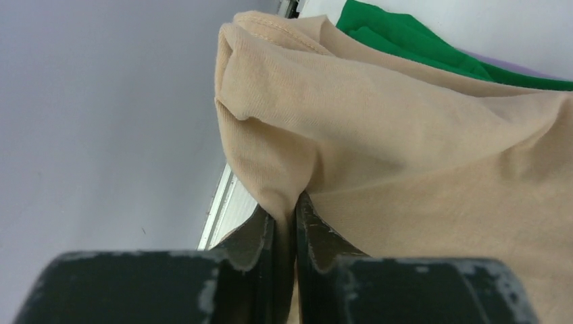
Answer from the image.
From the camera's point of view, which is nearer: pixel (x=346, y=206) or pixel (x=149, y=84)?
Pixel (x=346, y=206).

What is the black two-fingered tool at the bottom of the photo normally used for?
Gripping and picking things up

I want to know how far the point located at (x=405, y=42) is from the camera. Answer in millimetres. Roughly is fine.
~206 mm.

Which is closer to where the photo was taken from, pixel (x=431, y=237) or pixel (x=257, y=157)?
Pixel (x=257, y=157).

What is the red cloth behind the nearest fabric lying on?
There is no red cloth behind the nearest fabric; the cloth there is green.

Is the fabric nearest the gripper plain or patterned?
Plain, with no print

